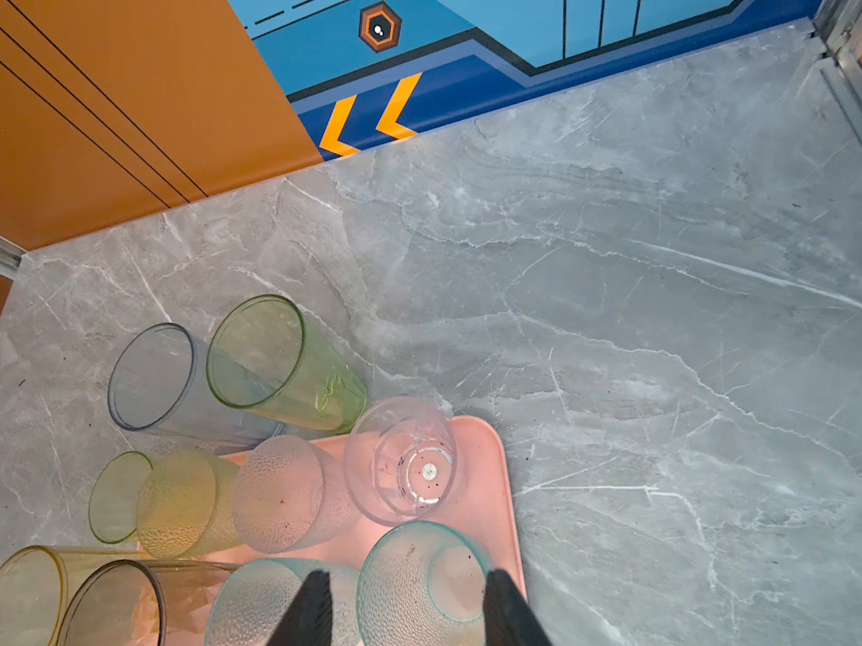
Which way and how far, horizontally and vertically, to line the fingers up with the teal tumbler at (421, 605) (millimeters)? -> right by 3 mm; down by 133 mm
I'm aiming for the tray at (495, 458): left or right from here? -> right
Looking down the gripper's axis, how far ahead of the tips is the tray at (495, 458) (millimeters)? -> 217 mm
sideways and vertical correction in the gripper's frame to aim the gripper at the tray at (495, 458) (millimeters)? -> right by 66 mm; down by 139 mm
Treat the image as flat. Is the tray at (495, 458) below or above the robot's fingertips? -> above
